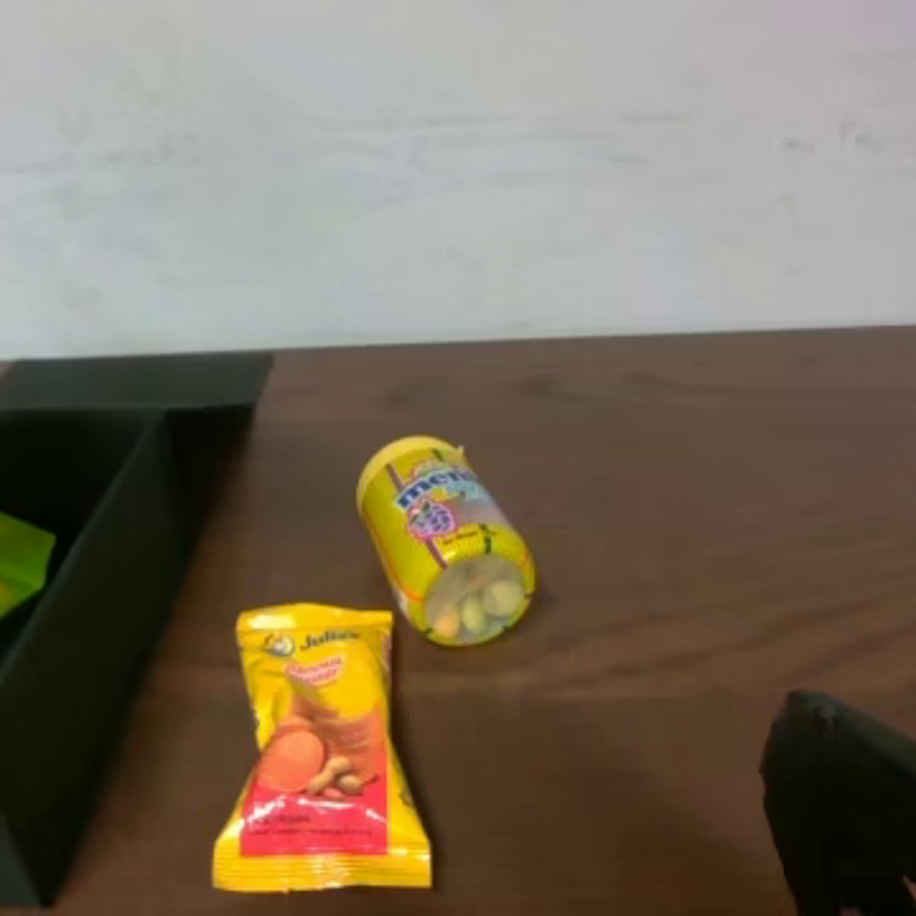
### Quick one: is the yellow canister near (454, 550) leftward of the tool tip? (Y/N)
N

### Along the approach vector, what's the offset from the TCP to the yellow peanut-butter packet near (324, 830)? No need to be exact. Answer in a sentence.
The forward distance from the fingertips along the tool axis to the yellow peanut-butter packet near (324, 830) is 11 centimetres.

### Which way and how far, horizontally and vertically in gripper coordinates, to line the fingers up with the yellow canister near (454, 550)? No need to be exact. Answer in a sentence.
To center the yellow canister near (454, 550) on the tool axis, the gripper moves 3 centimetres right and 9 centimetres down.

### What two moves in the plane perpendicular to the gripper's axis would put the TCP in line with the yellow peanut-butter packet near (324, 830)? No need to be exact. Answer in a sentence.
The alignment correction needed for the yellow peanut-butter packet near (324, 830) in the gripper frame is 1 centimetre to the left and 14 centimetres down.

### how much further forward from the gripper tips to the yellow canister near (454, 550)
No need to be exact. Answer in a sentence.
Along the gripper's pointing direction, the yellow canister near (454, 550) lies ahead of the fingertips by 20 centimetres.

